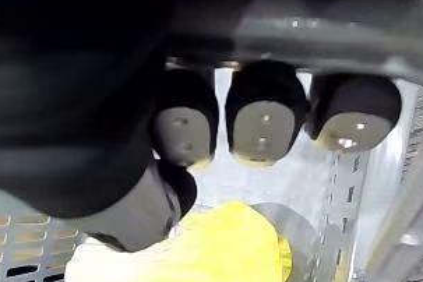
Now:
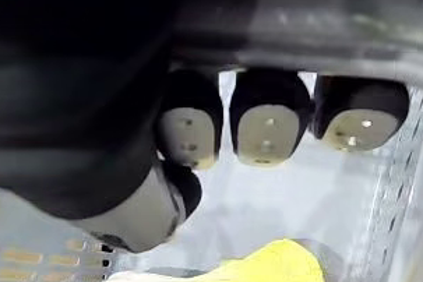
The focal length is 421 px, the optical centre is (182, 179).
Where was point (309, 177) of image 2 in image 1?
hidden
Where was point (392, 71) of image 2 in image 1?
on the gripper
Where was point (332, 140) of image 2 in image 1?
on the gripper
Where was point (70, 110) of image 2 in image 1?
on the gripper
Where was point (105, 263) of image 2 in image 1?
hidden
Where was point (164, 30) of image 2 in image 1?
on the gripper
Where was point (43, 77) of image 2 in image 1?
on the gripper
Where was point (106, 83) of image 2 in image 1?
on the gripper
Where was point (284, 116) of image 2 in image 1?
on the gripper
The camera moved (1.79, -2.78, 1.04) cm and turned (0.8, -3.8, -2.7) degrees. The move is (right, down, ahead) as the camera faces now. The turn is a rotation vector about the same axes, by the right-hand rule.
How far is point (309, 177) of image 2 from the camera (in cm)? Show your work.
In image 1: hidden, so can't triangulate
Estimated depth ≈ 34.2 cm
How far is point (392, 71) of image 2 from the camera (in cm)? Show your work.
In image 1: it moves with the camera, so can't triangulate
Estimated depth ≈ 6.2 cm
